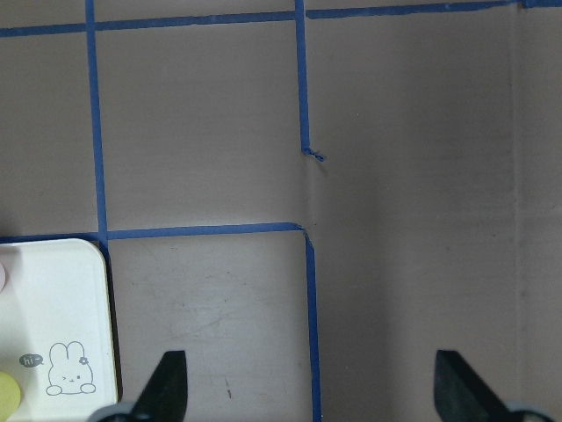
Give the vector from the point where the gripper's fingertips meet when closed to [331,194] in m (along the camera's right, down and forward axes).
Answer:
(0.043, -0.078, 0.310)

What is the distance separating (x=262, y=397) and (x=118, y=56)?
430 mm

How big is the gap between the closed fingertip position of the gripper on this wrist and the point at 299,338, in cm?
32.9

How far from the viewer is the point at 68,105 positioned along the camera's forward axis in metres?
0.470

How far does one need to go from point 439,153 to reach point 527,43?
0.159 meters

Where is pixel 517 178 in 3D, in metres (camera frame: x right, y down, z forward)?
(0.270, -0.040, 0.468)

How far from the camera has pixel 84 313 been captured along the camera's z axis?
0.476 meters

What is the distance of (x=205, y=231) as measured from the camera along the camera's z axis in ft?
1.555

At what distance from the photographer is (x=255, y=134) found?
0.469m

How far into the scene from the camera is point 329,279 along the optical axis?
1.555ft

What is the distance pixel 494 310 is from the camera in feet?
1.553

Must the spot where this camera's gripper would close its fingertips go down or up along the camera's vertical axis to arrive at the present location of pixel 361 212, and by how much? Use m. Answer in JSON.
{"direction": "up", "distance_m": 0.058}

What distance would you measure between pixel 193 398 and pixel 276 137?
321mm

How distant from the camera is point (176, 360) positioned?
0.136 meters

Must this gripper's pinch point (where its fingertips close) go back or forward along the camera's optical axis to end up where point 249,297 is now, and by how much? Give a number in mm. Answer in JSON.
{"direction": "forward", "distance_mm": 316}

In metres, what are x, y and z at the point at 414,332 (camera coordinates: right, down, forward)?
(0.153, 0.140, 0.475)

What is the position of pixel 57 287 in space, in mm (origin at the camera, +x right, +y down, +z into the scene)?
(-264, 87, 476)

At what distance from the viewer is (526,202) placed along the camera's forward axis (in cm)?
46.8

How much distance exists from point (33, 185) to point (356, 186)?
37.6 cm

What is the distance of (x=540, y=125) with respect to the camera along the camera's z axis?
0.465 meters

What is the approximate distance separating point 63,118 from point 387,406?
0.506 m

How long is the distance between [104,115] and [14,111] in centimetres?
10.5
